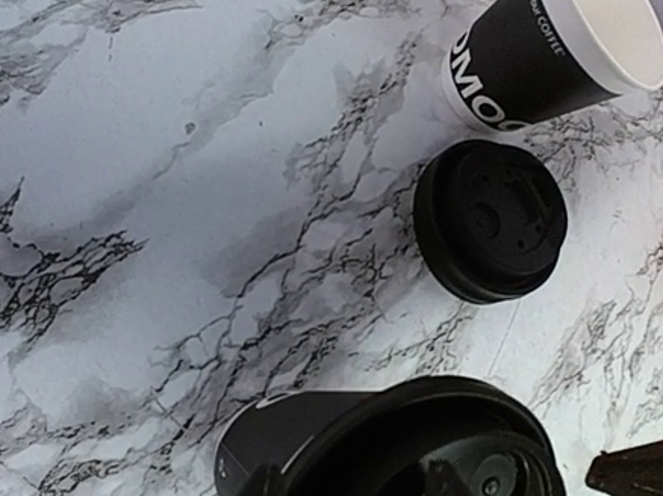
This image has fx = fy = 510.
If you pan a magnifier upward starting at the photo's bottom edge, which of the cup or the black lid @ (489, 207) does it pass over first?
A) the black lid B) the cup

A)

Suppose someone nudged the cup farther from the gripper. In the camera's view, would it shift left or right?
A) right B) left

A)

Should a rope on the cup be pulled leftwards to centre it in the frame?
A) no B) yes

B)

